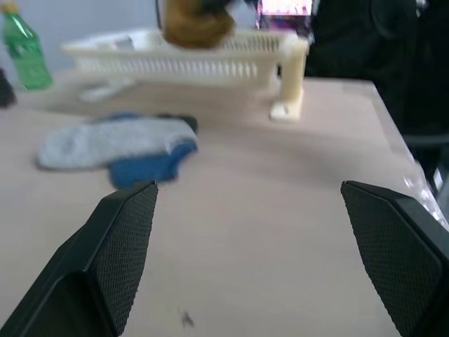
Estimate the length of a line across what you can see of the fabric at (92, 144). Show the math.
Physical span ~ 19.2 cm
Edges: (38, 152), (192, 131)
Span in the image = sqrt((192 - 38)**2 + (152 - 131)**2) = 155 px
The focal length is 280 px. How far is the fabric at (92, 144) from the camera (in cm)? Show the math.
Distance = focal length * physical span / span in the image = 280 * 19.2 / 155 = 34.7 cm
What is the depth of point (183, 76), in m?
0.396
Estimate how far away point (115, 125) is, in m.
0.349
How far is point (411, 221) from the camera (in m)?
0.066
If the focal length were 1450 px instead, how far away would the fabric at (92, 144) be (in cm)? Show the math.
Distance = focal length * physical span / span in the image = 1450 * 19.2 / 155 = 179.6 cm
